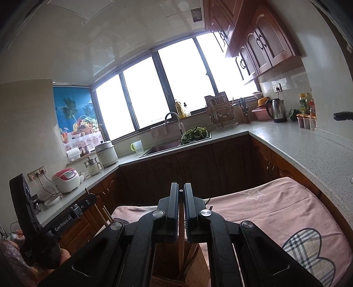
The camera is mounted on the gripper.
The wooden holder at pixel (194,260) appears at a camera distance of 0.15 meters.
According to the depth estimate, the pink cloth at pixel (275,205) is 0.31 meters from the camera.
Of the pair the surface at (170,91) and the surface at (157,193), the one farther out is the surface at (170,91).
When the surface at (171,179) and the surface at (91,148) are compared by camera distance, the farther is the surface at (91,148).
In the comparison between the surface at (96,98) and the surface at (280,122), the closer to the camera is the surface at (280,122).
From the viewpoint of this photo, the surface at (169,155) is 1.30 meters away.
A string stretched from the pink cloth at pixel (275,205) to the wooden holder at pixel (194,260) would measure 0.32 meters.
